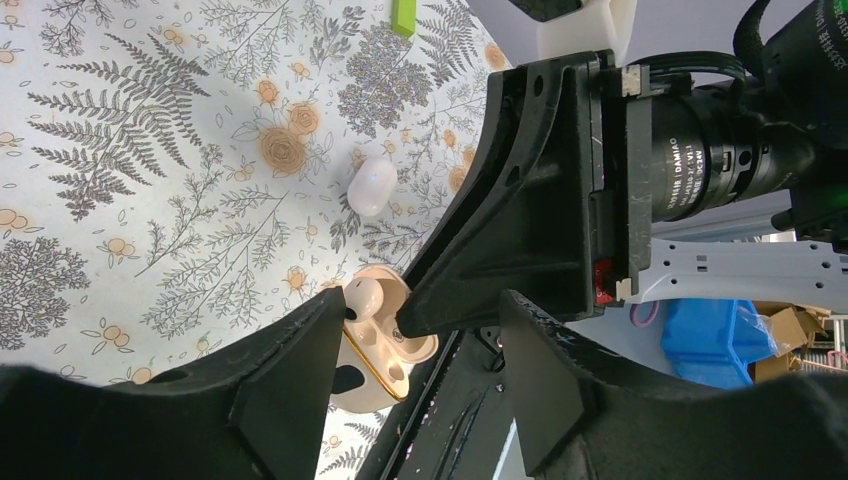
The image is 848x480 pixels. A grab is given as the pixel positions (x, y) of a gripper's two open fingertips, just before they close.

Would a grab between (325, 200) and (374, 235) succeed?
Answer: No

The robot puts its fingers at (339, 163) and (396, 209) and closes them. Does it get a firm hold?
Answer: Yes

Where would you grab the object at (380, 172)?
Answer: [[345, 169], [390, 205]]

